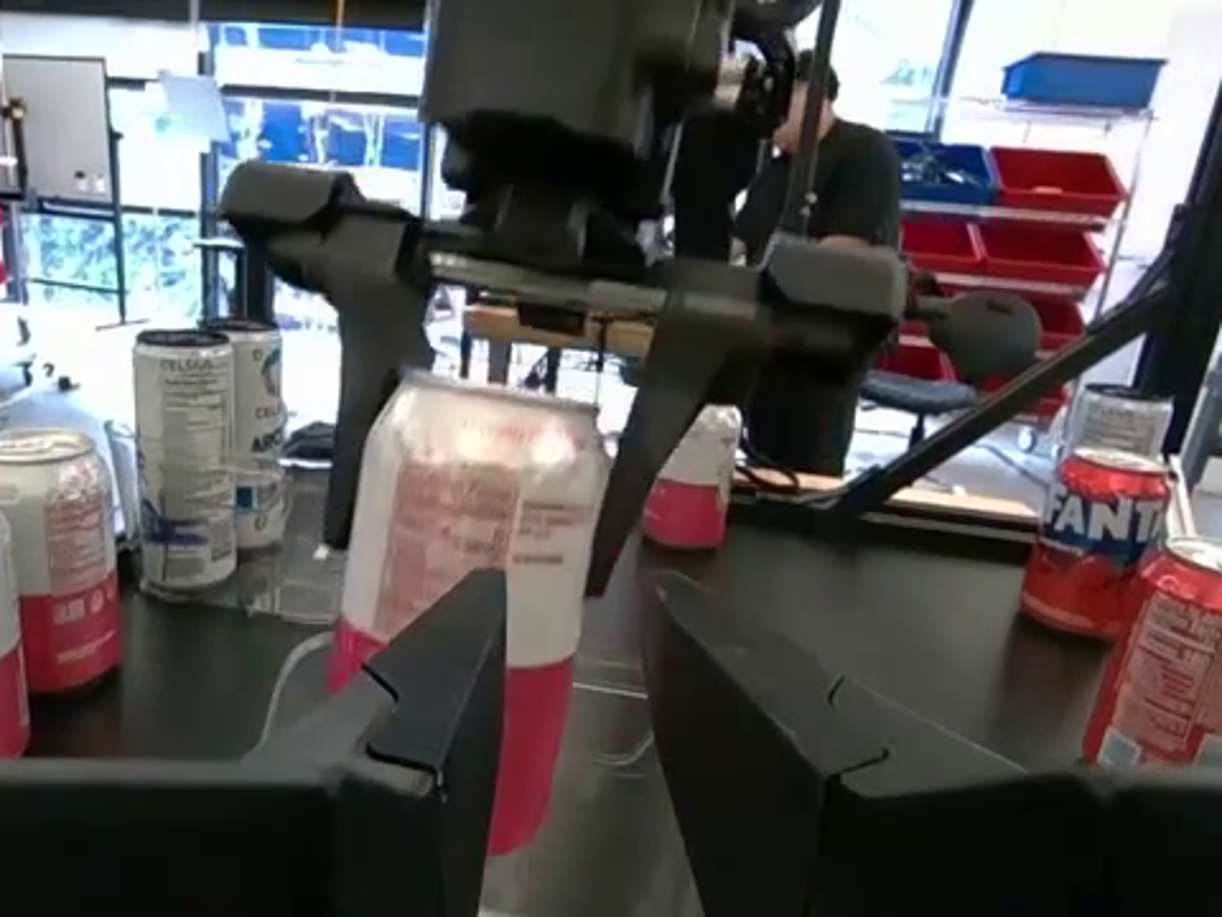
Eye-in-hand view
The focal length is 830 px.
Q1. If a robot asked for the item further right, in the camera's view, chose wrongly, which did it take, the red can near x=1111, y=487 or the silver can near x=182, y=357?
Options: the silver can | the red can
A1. the silver can

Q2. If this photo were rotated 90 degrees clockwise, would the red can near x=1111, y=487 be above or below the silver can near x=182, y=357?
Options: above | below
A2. below

